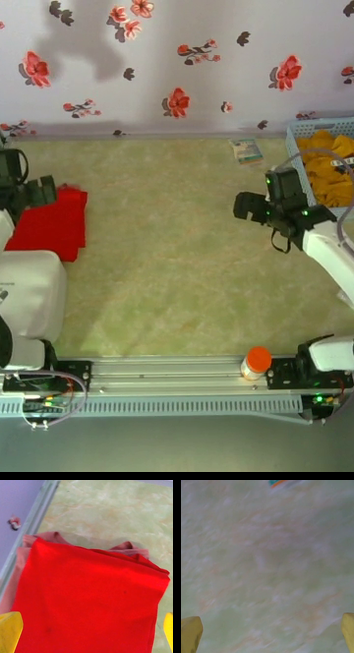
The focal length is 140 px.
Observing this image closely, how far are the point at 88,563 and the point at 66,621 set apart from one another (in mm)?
100

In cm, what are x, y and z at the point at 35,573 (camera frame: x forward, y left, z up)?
(24.2, 8.7, -1.2)

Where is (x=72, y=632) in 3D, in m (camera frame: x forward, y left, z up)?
(0.225, 0.022, -0.106)

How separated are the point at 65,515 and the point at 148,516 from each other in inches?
8.01

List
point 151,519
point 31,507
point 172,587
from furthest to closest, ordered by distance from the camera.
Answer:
point 31,507 > point 151,519 > point 172,587

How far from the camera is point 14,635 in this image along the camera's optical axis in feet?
0.285

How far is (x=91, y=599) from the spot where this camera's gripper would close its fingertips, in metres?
0.140

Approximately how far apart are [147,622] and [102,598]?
0.282 ft

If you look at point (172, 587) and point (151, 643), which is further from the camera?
point (172, 587)

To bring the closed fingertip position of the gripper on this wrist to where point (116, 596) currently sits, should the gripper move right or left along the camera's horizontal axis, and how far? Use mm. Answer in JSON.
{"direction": "right", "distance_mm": 45}

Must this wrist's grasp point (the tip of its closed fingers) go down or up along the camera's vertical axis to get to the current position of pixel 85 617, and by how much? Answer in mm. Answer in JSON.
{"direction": "down", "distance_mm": 53}

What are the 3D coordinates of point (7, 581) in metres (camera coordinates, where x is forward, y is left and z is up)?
(0.341, 0.188, -0.035)

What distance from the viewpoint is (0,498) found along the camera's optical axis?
30.7cm

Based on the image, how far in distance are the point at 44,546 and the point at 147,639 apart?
9.21 inches

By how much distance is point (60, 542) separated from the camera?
1.031 ft

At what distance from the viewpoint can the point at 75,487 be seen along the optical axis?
1.241ft

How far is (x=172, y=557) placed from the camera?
301 mm

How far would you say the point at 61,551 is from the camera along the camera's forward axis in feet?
0.790

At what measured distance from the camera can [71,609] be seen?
0.231 m

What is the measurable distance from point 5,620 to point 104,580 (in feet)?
0.559

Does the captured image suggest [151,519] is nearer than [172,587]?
No

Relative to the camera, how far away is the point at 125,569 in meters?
0.224

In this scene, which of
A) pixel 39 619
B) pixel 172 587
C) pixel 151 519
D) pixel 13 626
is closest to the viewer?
pixel 13 626

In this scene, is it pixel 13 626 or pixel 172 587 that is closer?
pixel 13 626

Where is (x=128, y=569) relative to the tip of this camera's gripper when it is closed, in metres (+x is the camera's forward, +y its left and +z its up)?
(0.128, -0.063, 0.025)

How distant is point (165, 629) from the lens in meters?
0.090

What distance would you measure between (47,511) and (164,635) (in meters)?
0.376
